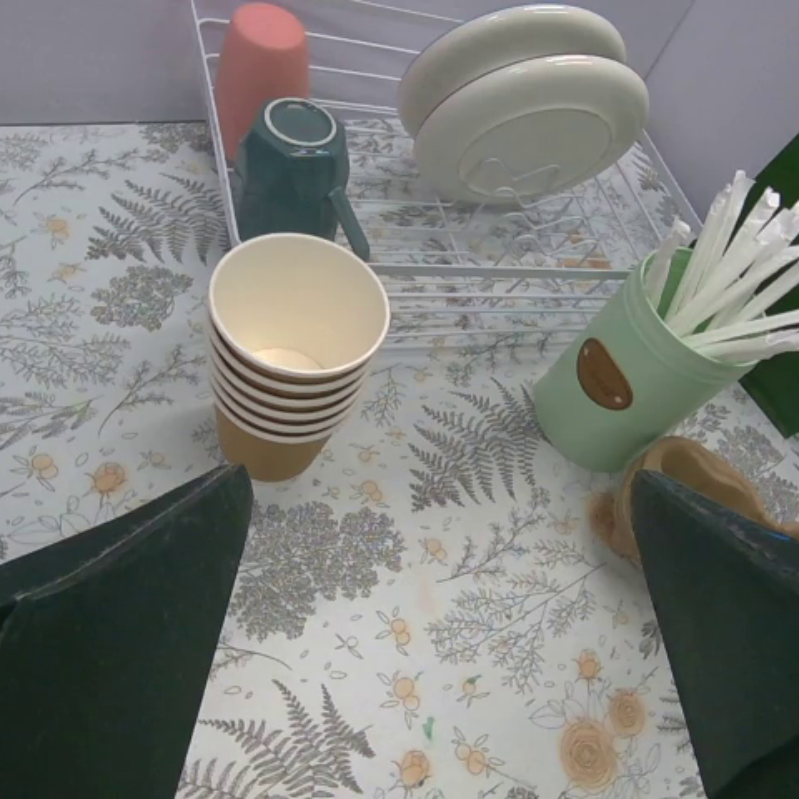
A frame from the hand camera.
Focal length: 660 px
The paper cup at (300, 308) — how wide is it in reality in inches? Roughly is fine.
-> 3 inches
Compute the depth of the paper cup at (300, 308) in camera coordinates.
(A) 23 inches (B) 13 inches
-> B
